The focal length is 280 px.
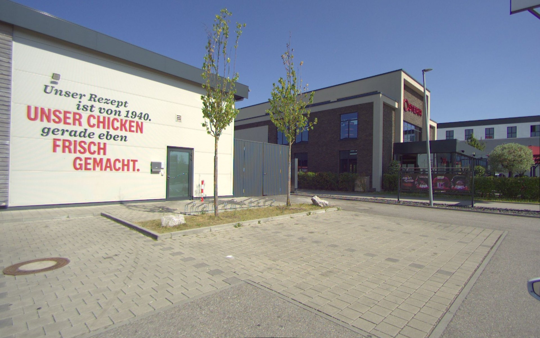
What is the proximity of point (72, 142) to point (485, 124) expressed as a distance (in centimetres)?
8437

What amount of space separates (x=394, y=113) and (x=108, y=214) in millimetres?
21836

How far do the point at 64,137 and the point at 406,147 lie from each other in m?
21.9

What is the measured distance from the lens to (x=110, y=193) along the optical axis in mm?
10522

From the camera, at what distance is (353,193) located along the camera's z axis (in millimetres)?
18089

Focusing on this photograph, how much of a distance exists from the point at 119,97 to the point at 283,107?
6346 millimetres

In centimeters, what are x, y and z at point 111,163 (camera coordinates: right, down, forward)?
(-612, -26, 1053)

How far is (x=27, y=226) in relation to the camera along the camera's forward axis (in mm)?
6574

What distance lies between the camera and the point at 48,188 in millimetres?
9188

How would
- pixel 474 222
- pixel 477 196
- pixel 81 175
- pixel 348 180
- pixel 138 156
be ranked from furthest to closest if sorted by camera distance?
pixel 348 180, pixel 477 196, pixel 138 156, pixel 81 175, pixel 474 222

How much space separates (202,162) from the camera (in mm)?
13378

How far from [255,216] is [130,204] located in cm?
519

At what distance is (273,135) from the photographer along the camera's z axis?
27.8 metres

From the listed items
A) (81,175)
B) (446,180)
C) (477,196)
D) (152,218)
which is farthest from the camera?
(477,196)

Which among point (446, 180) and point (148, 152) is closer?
point (148, 152)

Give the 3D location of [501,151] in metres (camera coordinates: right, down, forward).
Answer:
(13.35, -1.10, 16.08)

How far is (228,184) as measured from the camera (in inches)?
572

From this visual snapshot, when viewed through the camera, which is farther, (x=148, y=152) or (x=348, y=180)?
(x=348, y=180)

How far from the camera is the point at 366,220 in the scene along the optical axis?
8.15 metres

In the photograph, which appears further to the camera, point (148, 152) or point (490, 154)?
point (490, 154)

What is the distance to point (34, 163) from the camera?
8.95 metres

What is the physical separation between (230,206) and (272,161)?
24.5ft

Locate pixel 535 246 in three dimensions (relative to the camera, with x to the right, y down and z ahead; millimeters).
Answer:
(5506, 1498, 5776)
